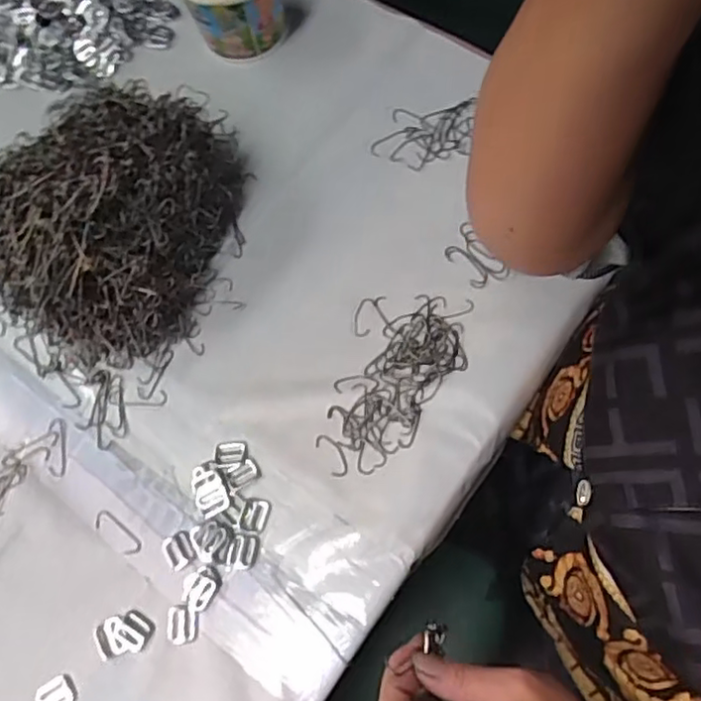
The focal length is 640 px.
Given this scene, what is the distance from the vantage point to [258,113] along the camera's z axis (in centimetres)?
55.6

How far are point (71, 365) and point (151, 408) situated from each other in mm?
73

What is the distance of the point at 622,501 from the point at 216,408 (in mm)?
292

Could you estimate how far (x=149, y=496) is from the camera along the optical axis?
1.514 feet

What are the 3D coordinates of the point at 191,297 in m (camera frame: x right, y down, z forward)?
(-0.123, -0.042, 0.507)

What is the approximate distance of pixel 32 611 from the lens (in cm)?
44.5

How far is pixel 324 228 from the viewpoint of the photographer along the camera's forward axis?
0.52 m

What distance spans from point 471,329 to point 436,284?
1.84 inches

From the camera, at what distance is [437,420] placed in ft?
1.49

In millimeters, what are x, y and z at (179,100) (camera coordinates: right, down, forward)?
(-128, -190, 486)

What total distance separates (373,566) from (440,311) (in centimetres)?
18.9

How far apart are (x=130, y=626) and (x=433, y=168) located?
40.6 cm

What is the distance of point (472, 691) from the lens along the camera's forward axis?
335mm

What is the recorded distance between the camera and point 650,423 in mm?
290

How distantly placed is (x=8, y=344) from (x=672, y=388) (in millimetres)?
474

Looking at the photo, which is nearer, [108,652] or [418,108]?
[108,652]

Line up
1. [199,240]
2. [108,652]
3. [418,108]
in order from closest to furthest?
[108,652] < [199,240] < [418,108]

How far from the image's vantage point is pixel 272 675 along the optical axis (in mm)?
417

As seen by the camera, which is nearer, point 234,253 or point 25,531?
point 25,531

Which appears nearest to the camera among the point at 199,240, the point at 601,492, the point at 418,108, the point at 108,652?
the point at 601,492

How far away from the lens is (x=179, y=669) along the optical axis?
16.66 inches

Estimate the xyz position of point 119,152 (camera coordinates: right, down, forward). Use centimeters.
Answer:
(-15.7, -13.6, 44.4)

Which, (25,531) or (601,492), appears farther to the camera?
(25,531)
